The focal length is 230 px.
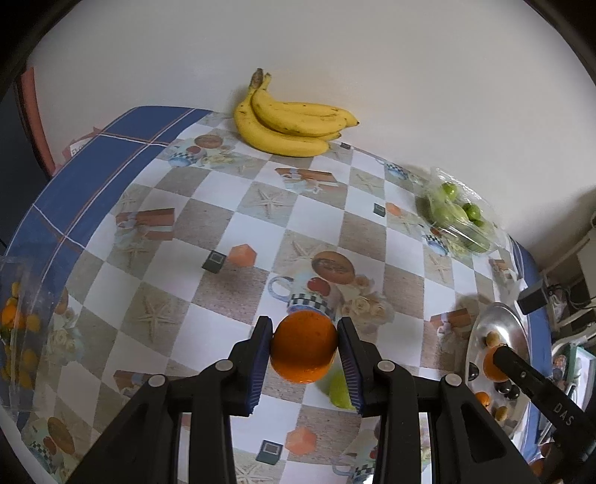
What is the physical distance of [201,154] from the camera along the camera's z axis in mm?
309

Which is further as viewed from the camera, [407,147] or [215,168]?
[407,147]

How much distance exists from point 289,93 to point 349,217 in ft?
0.905

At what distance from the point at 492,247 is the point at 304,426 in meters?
0.413

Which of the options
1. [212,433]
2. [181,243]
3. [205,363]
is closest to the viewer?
[212,433]

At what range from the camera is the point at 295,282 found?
0.800 feet

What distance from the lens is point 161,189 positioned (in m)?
0.262

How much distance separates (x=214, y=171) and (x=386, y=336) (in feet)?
1.034

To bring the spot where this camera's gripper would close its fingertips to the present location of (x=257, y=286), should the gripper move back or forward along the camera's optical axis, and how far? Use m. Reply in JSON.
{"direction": "forward", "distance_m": 0.102}

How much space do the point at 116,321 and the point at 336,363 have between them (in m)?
0.235

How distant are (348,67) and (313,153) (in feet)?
0.600

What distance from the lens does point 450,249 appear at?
331 mm

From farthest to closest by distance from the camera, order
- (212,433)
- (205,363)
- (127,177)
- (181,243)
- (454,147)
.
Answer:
(454,147) → (127,177) → (181,243) → (205,363) → (212,433)

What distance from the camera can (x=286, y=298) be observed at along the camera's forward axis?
233 mm

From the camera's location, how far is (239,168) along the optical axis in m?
0.308

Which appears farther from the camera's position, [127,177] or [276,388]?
[127,177]

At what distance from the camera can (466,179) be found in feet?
1.255

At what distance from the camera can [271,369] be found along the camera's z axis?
197mm

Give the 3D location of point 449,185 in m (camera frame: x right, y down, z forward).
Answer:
(0.282, -0.147, 0.357)

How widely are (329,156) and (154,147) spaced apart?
315 mm

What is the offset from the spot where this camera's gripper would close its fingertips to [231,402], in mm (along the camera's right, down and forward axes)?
(-22, 10, -70)

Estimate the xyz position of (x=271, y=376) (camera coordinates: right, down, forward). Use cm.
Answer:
(-2.8, 10.6, 19.4)

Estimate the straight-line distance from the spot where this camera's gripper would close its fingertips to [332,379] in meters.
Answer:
0.112

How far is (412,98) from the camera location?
0.979ft

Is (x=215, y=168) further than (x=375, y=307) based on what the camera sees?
Yes

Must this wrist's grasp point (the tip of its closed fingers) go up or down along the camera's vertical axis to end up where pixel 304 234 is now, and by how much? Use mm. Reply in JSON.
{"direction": "up", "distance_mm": 68}

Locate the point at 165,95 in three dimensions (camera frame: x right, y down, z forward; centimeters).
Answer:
(-32.1, -39.1, 35.6)
